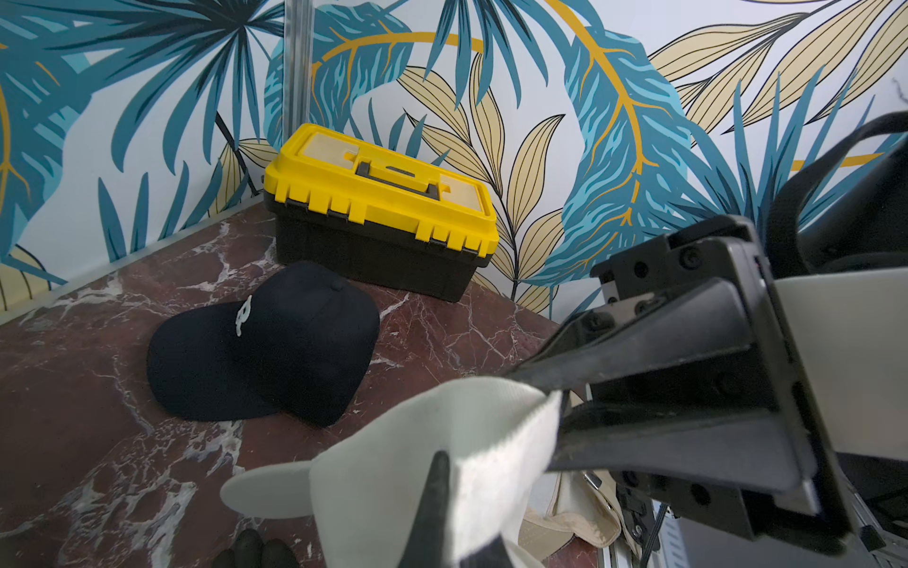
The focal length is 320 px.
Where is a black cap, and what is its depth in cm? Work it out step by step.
Position in the image: (263, 356)
Edges: (153, 336), (374, 346)
Span in pixels = √((374 - 153)² + (346 - 336)²) = 221 px
True span ≈ 24.4 cm
Depth = focal length × true span / span in pixels = 320 × 24.4 / 221 = 35.3 cm
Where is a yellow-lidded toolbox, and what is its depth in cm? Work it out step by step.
Position in the image: (379, 216)
Edges: (264, 182), (490, 258)
Span in pixels = √((490 - 264)² + (258 - 182)²) = 238 px
True span ≈ 34.3 cm
Depth = focal length × true span / span in pixels = 320 × 34.3 / 238 = 46.1 cm
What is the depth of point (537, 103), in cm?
55.3
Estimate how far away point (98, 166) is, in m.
0.40
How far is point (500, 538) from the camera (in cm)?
6.3
